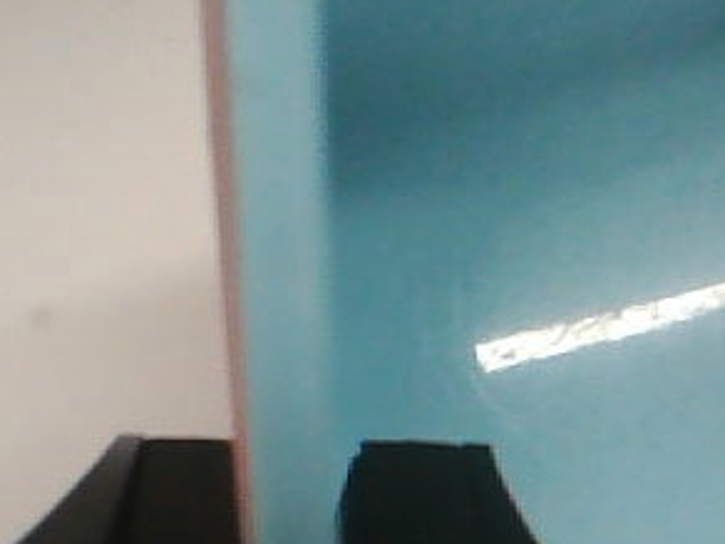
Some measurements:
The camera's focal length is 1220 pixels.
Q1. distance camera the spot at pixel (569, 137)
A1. 201 millimeters

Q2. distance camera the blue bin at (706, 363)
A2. 200 millimeters

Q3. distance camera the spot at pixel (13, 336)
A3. 271 millimeters

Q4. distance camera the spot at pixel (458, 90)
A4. 200 millimeters

